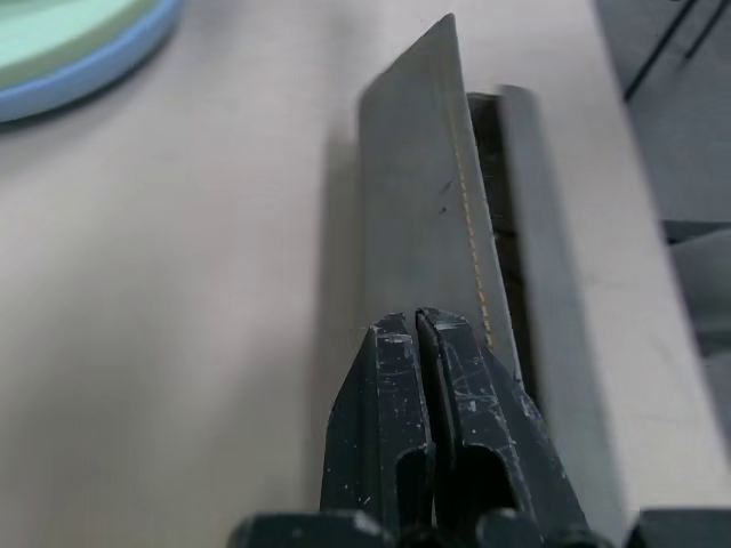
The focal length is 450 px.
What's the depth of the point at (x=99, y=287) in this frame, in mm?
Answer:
156
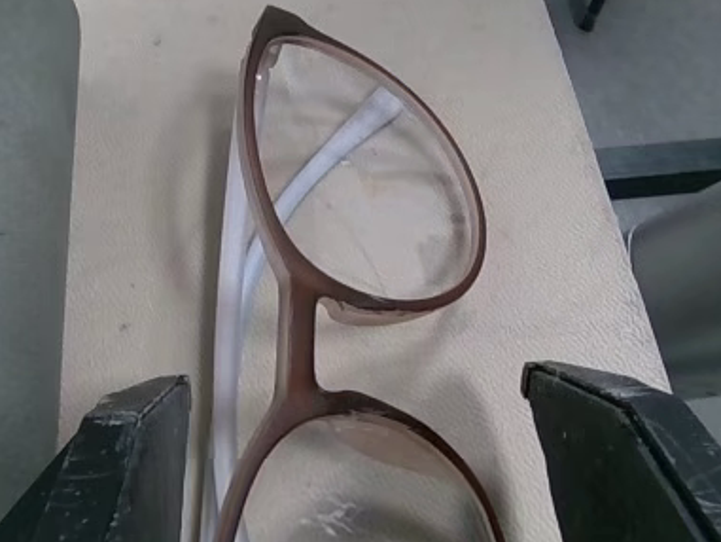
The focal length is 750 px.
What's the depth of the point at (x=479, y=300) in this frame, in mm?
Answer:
130
